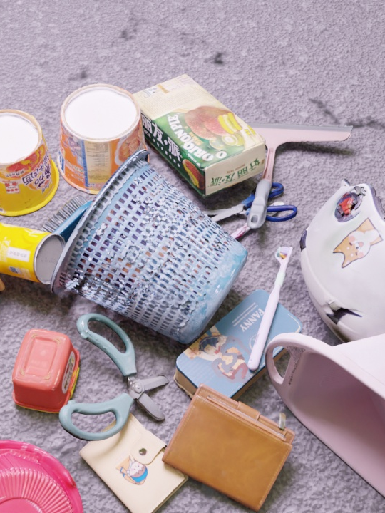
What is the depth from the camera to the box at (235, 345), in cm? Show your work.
Opposite edges: (187, 394), (283, 306)
True span parallel to the image plane ~ 17.3 cm
Apparent span = sqrt((283 - 187)**2 + (394 - 306)**2) = 130 px
Focal length ~ 650 px
Distance = focal length * true span / apparent span = 650 * 17.3 / 130 = 86.5 cm
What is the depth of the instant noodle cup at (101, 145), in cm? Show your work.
Opposite edges: (95, 83), (95, 194)
True span parallel to the image plane ~ 17.3 cm
Apparent span = 194 - 83 = 111 px
Distance = focal length * true span / apparent span = 650 * 17.3 / 111 = 101.3 cm
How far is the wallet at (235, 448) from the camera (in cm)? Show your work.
Opposite edges: (179, 422), (279, 474)
True span parallel to the image plane ~ 13.4 cm
Apparent span = sqrt((279 - 179)**2 + (474 - 422)**2) = 113 px
Distance = focal length * true span / apparent span = 650 * 13.4 / 113 = 77.1 cm
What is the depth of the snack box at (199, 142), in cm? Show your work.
Opposite edges: (151, 86), (244, 180)
True span parallel to the image plane ~ 20.9 cm
Apparent span = sqrt((244 - 151)**2 + (180 - 86)**2) = 132 px
Distance = focal length * true span / apparent span = 650 * 20.9 / 132 = 102.9 cm
